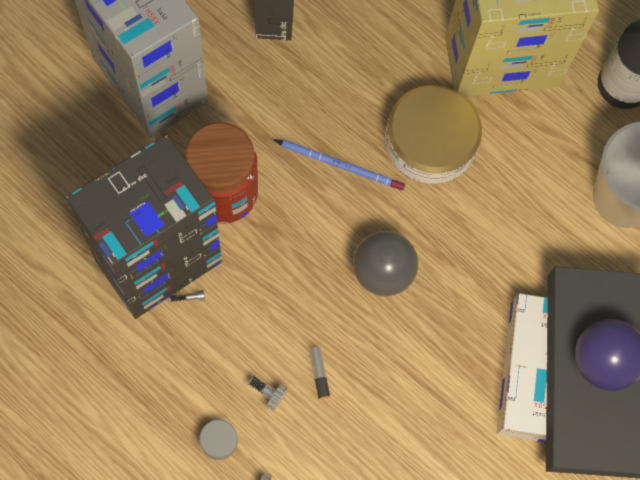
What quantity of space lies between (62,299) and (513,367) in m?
0.39

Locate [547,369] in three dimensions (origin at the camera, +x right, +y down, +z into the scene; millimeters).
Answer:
(190, 108, 1024)

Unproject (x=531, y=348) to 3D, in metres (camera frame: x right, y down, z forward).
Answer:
(0.178, 0.091, 1.033)

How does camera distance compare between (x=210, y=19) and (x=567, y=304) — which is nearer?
(x=567, y=304)

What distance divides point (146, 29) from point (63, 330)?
0.900ft

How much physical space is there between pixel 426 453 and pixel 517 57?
1.154 feet

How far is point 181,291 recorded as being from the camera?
1.07 m

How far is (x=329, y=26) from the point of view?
115.7 centimetres

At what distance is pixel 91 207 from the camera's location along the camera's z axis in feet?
3.01

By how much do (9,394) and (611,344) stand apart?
500 mm

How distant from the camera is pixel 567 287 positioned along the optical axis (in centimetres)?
102.0

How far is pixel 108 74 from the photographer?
111.1 cm

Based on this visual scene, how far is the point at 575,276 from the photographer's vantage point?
3.358ft

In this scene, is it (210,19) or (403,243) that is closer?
(403,243)

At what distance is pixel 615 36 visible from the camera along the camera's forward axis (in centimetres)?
116.6

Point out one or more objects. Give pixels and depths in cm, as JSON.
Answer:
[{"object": "can", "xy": [433, 134], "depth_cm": 109.0}, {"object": "box", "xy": [514, 43], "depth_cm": 104.5}]

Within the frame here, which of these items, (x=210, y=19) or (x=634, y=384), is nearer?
(x=634, y=384)

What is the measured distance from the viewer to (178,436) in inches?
40.76
